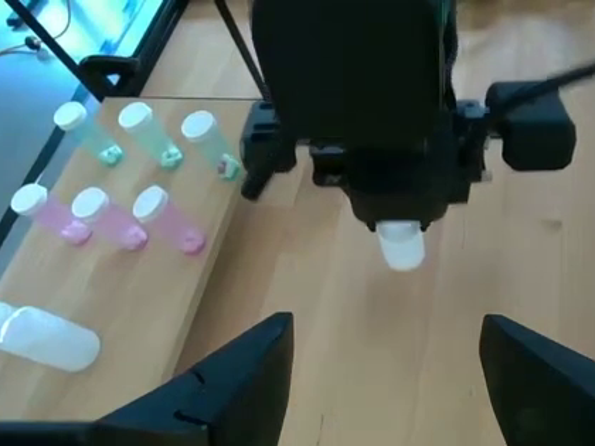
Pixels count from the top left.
- If the picture were rotated 270 degrees clockwise, would the small white cylindrical bottle near (401,235) appear below or above the white ribbed cap near (29,198)?
- above
- Which half of the picture would contain the small pink white-capped medicine bottle near (111,221), right or left, after a flip that keeps the top and bottom edges where they are?
- right
- Were the small pink white-capped medicine bottle near (111,221) and the small white cylindrical bottle near (401,235) swapped, would the camera then see the small white cylindrical bottle near (401,235) to the left or right of the small pink white-capped medicine bottle near (111,221)?
- left
